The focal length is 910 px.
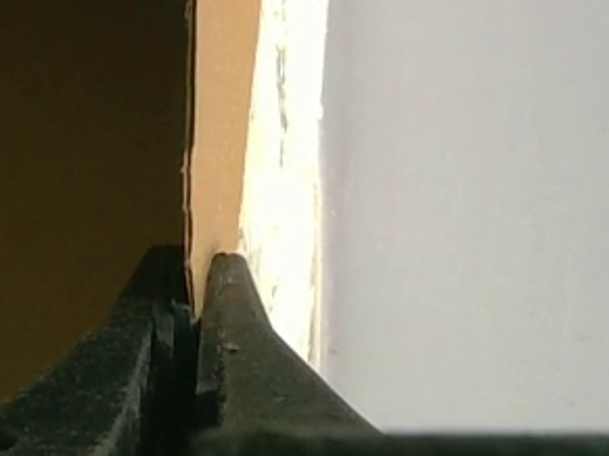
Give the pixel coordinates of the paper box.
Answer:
(7, 114)

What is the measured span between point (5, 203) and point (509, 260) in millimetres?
472

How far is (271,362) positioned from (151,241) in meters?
0.07

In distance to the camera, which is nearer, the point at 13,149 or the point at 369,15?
the point at 13,149

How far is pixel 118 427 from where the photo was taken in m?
0.08

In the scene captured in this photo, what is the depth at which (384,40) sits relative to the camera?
581mm

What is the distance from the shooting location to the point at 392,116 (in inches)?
23.35

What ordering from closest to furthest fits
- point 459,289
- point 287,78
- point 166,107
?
point 166,107
point 287,78
point 459,289

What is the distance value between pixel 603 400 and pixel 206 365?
0.56 metres

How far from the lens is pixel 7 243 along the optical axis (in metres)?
0.17

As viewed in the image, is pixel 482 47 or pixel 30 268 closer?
pixel 30 268

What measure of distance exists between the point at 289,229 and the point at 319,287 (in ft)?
0.31

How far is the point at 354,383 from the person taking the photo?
0.66 m

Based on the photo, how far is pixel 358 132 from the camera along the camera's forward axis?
604 millimetres

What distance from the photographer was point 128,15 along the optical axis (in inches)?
6.13

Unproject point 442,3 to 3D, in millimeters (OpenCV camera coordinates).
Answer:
(85, -140, 563)

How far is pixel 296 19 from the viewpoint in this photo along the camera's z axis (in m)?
0.50

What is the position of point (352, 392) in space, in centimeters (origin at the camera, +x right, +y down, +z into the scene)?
(3.2, 11.5, 66.0)
